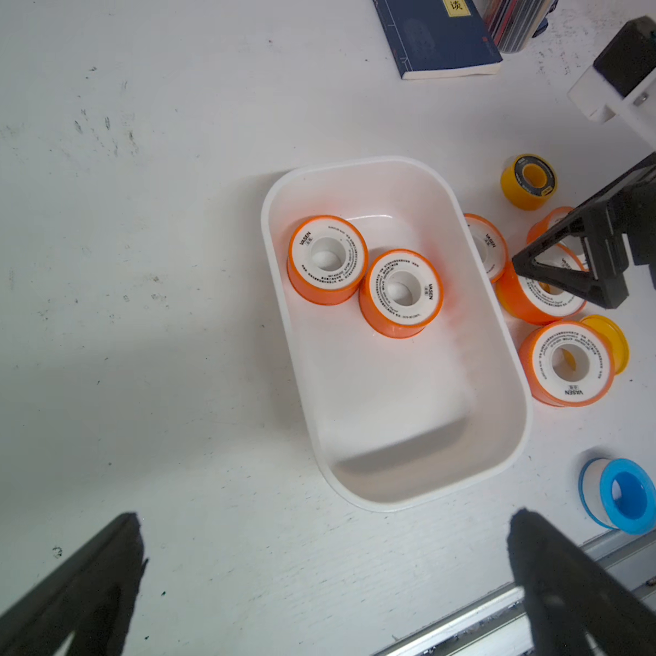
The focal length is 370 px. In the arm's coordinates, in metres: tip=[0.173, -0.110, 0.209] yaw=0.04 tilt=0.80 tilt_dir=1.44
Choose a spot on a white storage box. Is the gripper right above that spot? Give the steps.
White storage box: pixel (417, 415)
Spot straight below the gripper: (293, 479)
Offset right in the picture: about 0.103 m
Offset up in the picture: about 0.047 m
Picture right, in the arm's axes = (cos(yaw), sin(yaw)) = (cos(0.04), sin(0.04)) = (0.999, 0.040)
Picture up, in the arm's axes = (-sin(yaw), cos(yaw)) = (-0.040, 0.999)
Move = offset right * picture right + offset up * picture up = 0.103 * (0.999, 0.040) + 0.047 * (-0.040, 0.999) = (0.101, 0.051) m
Goal = tip + move = (0.173, -0.110) + (0.101, 0.051) = (0.274, -0.059) m
Distance to move = sqrt(0.101^2 + 0.051^2) = 0.113 m
Lined up (within 0.02 m)? 0.113 >= 0.02, so no
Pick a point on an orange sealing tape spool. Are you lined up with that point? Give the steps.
Orange sealing tape spool: pixel (399, 292)
Spot straight below the gripper: (293, 479)
Offset right in the picture: about 0.093 m
Offset up in the picture: about 0.152 m
Picture right, in the arm's axes = (cos(yaw), sin(yaw)) = (cos(0.04), sin(0.04)) = (0.999, 0.040)
Picture up, in the arm's axes = (-sin(yaw), cos(yaw)) = (-0.040, 0.999)
Move = offset right * picture right + offset up * picture up = 0.093 * (0.999, 0.040) + 0.152 * (-0.040, 0.999) = (0.087, 0.156) m
Goal = tip + move = (0.173, -0.110) + (0.087, 0.156) = (0.260, 0.046) m
Distance to move = sqrt(0.087^2 + 0.156^2) = 0.179 m
Lined up (within 0.02 m)? 0.179 >= 0.02, so no
